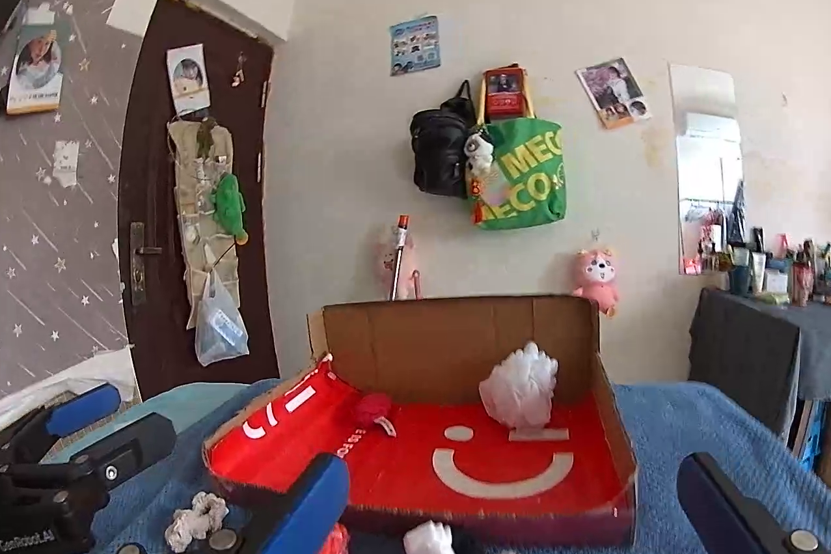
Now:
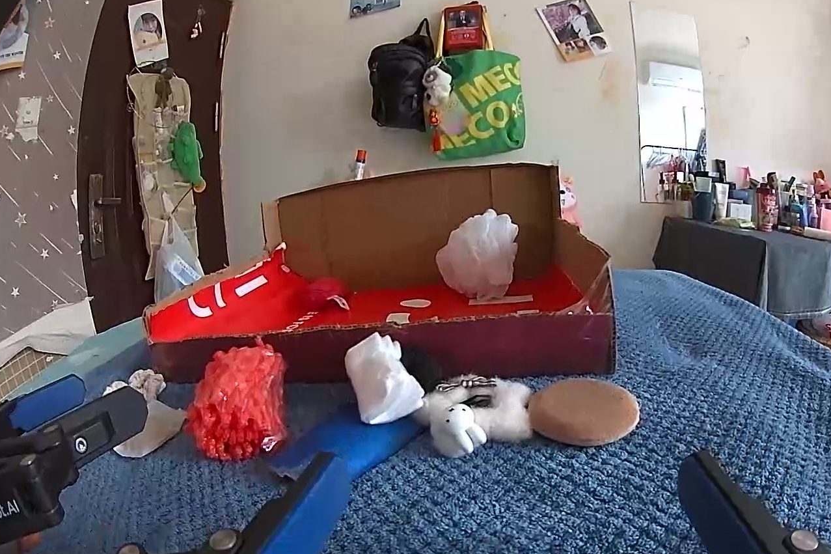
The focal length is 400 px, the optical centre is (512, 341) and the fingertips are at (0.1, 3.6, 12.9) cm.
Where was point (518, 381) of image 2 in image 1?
out of view
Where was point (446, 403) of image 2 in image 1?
out of view
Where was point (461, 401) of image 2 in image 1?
out of view
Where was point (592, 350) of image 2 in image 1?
[614, 533]
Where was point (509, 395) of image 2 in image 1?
out of view
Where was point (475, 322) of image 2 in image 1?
[515, 518]
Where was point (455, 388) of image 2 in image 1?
out of view
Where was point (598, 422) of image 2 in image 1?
out of view
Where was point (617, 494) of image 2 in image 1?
out of view
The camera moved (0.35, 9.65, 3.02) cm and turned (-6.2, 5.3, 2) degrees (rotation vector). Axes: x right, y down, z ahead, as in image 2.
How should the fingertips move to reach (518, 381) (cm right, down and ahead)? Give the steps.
In image 1: out of view, so can't triangulate
Estimated depth ≈ 23.7 cm
Right of the camera = (x - centre x) * depth / focal length = (518 - 512) * 23.7 / 400 = 0.4 cm
Down from the camera = (y - centre y) * depth / focal length = (381 - 341) * 23.7 / 400 = 2.4 cm
From the fingertips = (right, down, depth) - fingertips = (0.4, 2.4, 23.7) - (0.1, 3.6, 12.9) = (0.3, -1.2, 10.8) cm
Would closing now pinch that exact spot? no
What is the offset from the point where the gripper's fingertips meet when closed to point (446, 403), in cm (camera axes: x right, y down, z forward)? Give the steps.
In image 1: out of view, so can't triangulate
Estimated depth ≈ 19.4 cm
Right of the camera = (x - centre x) * depth / focal length = (446 - 512) * 19.4 / 400 = -3.2 cm
Down from the camera = (y - centre y) * depth / focal length = (403 - 341) * 19.4 / 400 = 3.0 cm
From the fingertips = (right, down, depth) - fingertips = (-3.2, 3.0, 19.4) - (0.1, 3.6, 12.9) = (-3.3, -0.6, 6.5) cm
Would closing now pinch that exact spot? no
